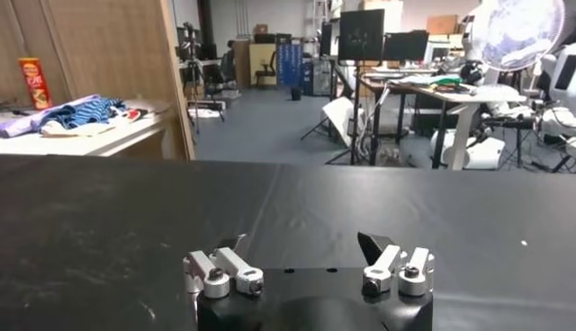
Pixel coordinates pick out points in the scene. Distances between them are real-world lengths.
Q: Please estimate how far the point at [151, 75] lies from the point at [103, 154].
A: Roughly 69.7 cm.
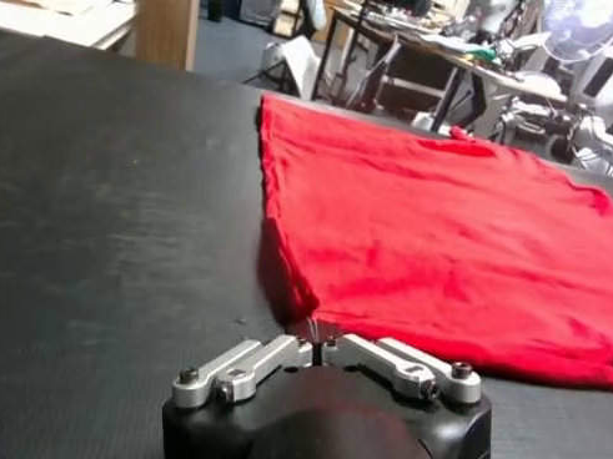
Q: Please estimate how far the point at [496, 226] lies from the point at [246, 20].
A: Roughly 610.4 cm.
